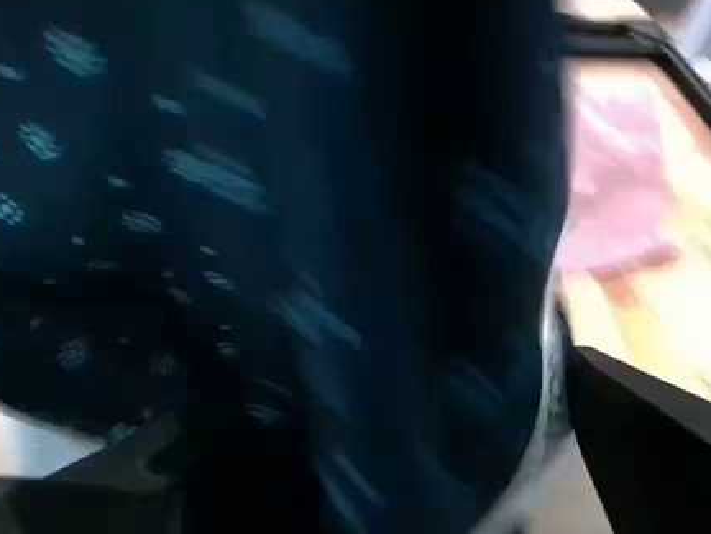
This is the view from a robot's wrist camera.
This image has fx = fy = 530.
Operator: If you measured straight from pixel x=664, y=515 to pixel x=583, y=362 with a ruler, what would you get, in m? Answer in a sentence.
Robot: Pixel x=583, y=362 lies at a distance from pixel x=664, y=515 of about 0.029 meters.
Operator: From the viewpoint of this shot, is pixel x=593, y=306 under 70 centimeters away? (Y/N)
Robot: Y
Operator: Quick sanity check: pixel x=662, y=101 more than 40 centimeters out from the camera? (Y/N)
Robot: Y
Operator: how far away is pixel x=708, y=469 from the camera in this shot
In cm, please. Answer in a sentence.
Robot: Pixel x=708, y=469 has a depth from the camera of 6.4 centimeters.
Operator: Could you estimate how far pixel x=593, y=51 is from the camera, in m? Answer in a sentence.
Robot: The distance between the lens and pixel x=593, y=51 is 0.676 meters.
